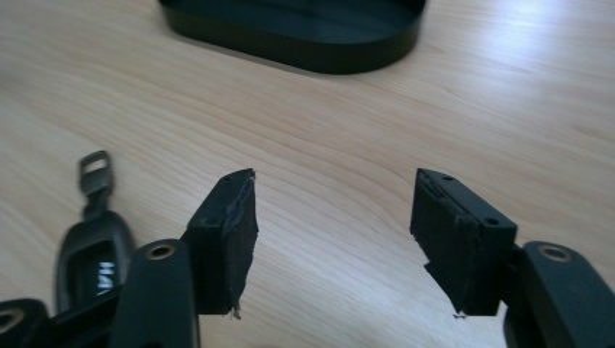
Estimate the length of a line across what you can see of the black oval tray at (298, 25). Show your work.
True size ≈ 22.4 cm
Opposite edges: (189, 36), (417, 36)
Size in the image = 417 − 189 = 228 px
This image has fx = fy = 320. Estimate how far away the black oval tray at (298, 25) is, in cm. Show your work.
Depth = focal length × true size / size in the image = 320 × 22.4 / 228 = 31.4 cm
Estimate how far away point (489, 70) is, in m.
0.264
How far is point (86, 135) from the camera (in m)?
0.252
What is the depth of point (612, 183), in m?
0.192
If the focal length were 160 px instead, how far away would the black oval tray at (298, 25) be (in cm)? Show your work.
Depth = focal length × true size / size in the image = 160 × 22.4 / 228 = 15.7 cm
